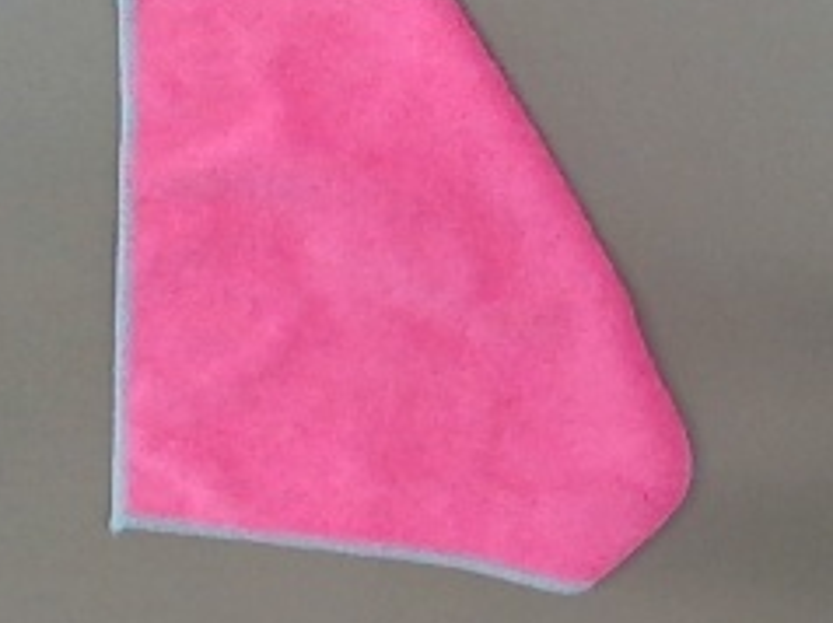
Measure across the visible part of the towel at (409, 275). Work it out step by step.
Real span ≈ 19.7 cm
Endpoints: (119, 271), (616, 278)
Apparent span = √((616 − 119)² + (278 − 271)²) = 497 px
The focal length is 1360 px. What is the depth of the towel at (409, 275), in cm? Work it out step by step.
Depth = focal length × real span ÷ apparent span = 1360 × 19.7 ÷ 497 = 53.9 cm
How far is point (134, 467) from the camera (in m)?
0.560
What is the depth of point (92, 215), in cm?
53.4
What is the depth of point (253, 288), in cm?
53.9
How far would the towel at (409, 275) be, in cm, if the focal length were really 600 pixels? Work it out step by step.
Depth = focal length × real span ÷ apparent span = 600 × 19.7 ÷ 497 = 23.8 cm
